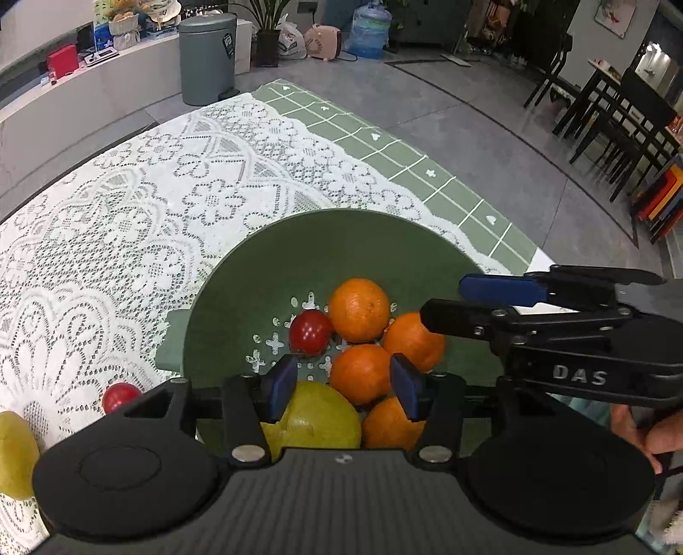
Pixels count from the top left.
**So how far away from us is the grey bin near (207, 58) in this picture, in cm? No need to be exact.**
I'd say 95 centimetres.

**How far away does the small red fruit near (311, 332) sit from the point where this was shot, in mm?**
It's about 215 millimetres away.

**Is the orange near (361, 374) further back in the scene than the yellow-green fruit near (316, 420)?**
yep

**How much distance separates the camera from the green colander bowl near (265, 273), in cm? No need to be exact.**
About 20 centimetres.

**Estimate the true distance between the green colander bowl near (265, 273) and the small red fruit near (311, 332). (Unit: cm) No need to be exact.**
Close to 5 centimetres.

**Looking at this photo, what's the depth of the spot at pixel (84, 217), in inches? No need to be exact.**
I'd say 10 inches.

